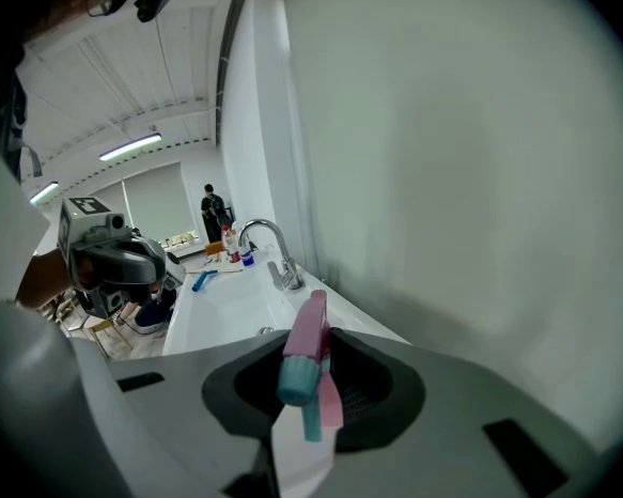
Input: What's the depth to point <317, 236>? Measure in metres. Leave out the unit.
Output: 0.838
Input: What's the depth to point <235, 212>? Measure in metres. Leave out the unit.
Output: 2.888
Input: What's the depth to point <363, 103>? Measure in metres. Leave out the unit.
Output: 0.366
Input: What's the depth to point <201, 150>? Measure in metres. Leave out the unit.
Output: 3.070
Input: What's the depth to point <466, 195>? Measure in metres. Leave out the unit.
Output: 0.247
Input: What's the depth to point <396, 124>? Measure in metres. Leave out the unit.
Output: 0.319
